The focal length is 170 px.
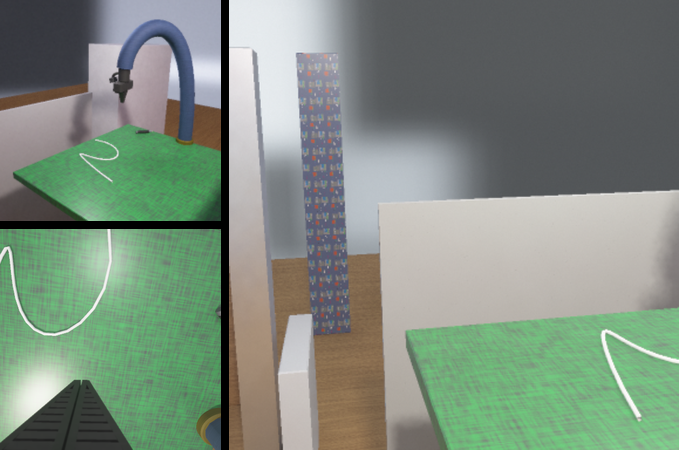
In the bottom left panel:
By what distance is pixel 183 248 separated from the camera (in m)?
0.301

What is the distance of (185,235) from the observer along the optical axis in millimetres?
296

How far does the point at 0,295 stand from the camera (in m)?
0.298

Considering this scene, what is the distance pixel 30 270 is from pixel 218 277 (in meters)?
0.341

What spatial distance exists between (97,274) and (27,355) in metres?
0.210

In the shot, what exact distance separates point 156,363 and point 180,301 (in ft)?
0.430

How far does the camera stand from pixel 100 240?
0.287 m

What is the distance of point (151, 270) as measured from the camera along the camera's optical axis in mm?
306

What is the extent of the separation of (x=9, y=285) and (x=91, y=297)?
0.503 feet

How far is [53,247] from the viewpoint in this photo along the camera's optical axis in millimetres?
284

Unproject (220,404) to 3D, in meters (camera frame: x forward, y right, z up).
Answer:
(0.392, 0.245, -0.145)

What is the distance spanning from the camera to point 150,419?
1.281 ft

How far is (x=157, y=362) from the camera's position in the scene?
1.164 ft

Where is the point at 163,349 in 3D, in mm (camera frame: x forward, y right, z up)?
(348, 106, -21)

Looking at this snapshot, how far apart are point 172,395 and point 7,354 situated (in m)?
0.361

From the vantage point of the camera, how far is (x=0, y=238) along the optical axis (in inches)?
10.78

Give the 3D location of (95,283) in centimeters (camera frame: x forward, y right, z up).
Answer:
(30.5, -2.7, 10.2)
